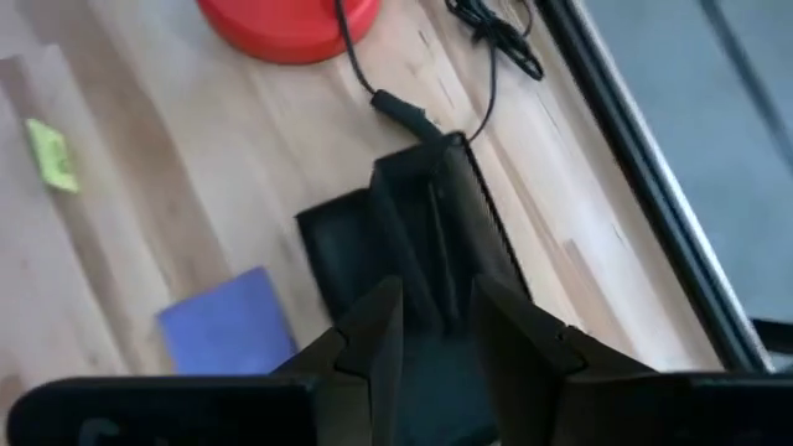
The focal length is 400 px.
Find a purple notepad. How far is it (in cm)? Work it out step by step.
Position in the image: (224, 327)
Endpoints: (173, 358), (281, 312)
Size in the image = √((281 - 173)² + (358 - 312)²) = 117 px
True size ≈ 7.8 cm
Depth = focal length · true size / size in the image = 400 · 7.8 / 117 = 26.7 cm
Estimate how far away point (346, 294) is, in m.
0.291
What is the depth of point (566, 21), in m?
0.334
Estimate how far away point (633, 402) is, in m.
0.043
